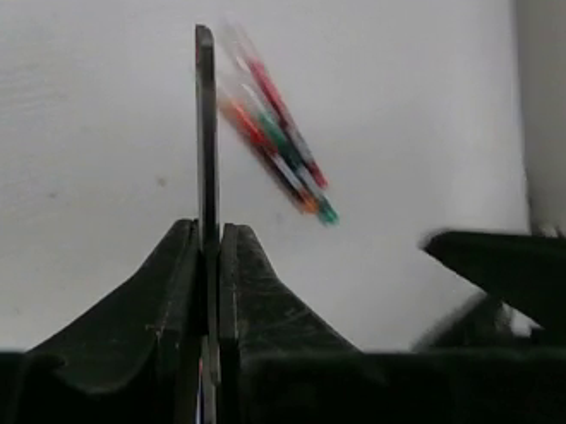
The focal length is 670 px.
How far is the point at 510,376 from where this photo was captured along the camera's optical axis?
0.114 feet

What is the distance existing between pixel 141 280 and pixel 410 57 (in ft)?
1.745

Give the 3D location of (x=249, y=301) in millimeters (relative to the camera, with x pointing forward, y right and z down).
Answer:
(97, -5, 13)

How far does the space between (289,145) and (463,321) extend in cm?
33.0

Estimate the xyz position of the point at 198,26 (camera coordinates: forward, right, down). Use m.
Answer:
(0.392, -0.051, -0.111)

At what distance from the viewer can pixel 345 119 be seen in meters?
0.520

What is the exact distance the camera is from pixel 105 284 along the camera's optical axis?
350 mm

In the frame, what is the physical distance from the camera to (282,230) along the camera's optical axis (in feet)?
1.525

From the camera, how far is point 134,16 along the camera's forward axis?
35.6 centimetres

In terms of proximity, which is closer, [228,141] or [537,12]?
[228,141]

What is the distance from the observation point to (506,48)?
30.60 inches

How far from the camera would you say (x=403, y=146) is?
59.5 centimetres

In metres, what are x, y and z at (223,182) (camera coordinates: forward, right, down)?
(0.418, -0.037, -0.019)

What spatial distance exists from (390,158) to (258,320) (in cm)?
49.8

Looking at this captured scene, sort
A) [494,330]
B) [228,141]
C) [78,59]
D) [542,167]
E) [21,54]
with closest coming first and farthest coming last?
[21,54] → [78,59] → [228,141] → [494,330] → [542,167]

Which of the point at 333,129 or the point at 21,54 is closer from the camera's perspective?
the point at 21,54

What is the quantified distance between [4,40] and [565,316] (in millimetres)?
262

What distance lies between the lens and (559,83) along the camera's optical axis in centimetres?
85.6

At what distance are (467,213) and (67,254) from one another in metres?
0.477

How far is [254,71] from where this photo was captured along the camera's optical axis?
43.4cm

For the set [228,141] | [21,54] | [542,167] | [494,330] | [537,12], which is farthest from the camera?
[542,167]

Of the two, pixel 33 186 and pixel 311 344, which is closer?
pixel 311 344

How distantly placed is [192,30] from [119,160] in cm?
9.5
